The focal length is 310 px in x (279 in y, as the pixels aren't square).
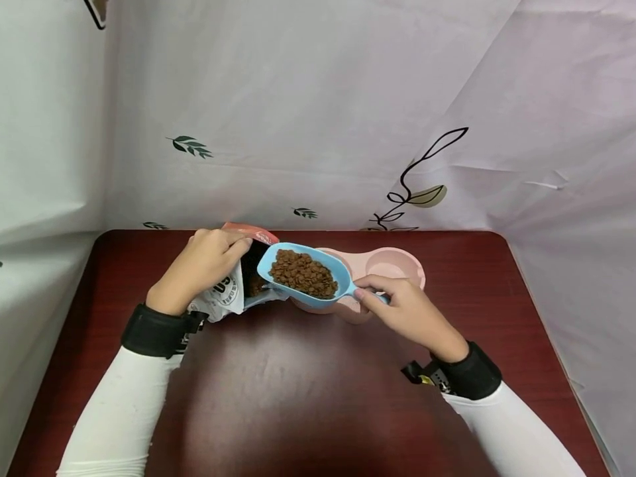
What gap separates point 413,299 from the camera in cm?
38.8

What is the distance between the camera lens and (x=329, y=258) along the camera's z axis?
461mm

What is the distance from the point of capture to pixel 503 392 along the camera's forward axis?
370 mm

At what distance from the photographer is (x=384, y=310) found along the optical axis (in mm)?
393

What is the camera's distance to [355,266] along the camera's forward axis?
65.9 centimetres

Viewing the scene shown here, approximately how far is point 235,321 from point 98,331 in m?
0.26

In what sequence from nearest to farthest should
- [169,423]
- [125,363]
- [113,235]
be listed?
[125,363]
[169,423]
[113,235]

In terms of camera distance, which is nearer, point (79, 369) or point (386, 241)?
point (79, 369)

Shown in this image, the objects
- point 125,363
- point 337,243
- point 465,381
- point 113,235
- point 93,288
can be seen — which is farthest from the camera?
point 337,243

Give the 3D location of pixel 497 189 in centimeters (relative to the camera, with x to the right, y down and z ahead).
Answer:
(36.1, -11.0, 63.5)

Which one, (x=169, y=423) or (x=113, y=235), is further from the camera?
(x=113, y=235)

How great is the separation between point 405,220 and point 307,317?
329mm

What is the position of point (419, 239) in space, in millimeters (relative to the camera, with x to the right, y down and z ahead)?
(273, 2, 837)

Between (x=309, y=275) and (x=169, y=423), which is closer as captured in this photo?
(x=309, y=275)

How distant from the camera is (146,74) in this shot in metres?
0.34

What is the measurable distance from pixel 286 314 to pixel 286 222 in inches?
8.87

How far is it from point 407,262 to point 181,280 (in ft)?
1.55

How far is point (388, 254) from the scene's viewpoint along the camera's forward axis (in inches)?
26.39

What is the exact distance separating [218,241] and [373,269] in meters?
0.38

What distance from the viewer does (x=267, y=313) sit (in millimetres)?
625

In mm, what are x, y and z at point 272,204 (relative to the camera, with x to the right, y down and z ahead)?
(-94, -78, 630)

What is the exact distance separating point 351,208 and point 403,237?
251 millimetres

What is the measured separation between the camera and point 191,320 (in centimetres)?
36.9
